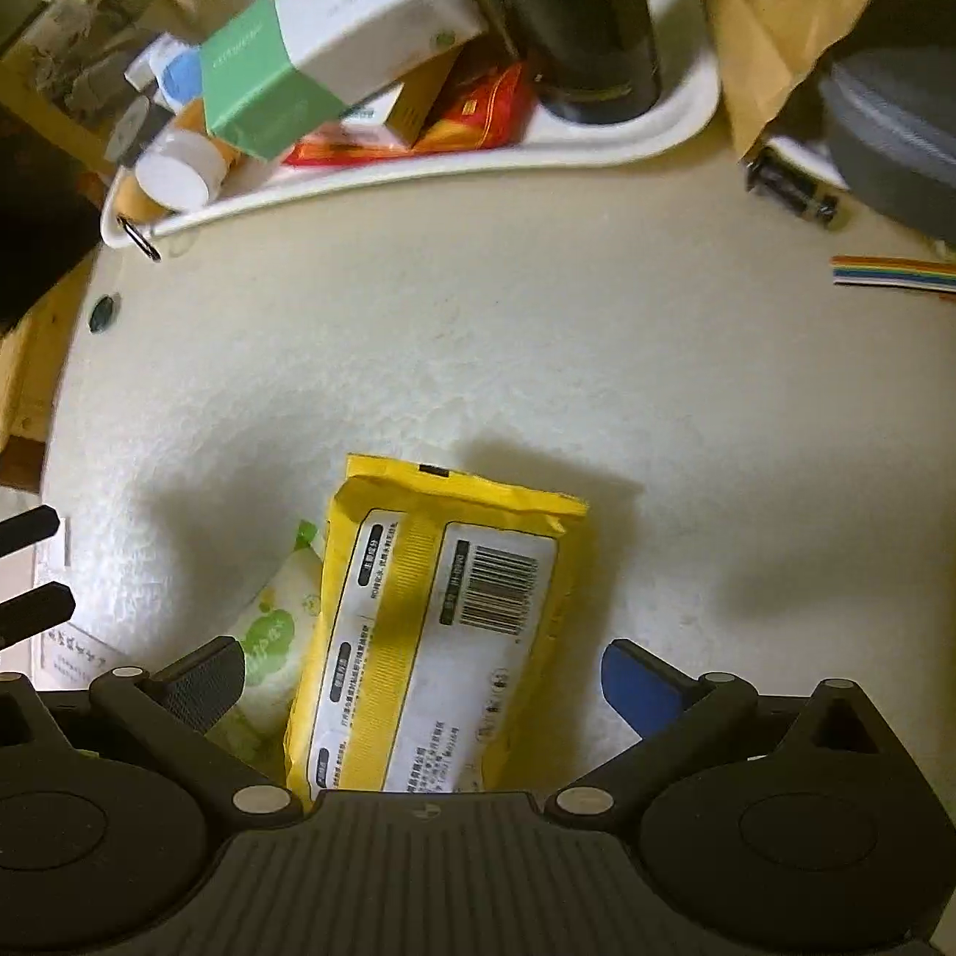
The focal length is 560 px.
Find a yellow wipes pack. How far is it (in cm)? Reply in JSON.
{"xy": [447, 572], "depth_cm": 16.9}
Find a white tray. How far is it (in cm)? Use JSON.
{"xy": [688, 101], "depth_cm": 16.9}
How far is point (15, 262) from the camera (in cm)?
43.7
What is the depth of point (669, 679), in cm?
9.5
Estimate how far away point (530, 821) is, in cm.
5.5
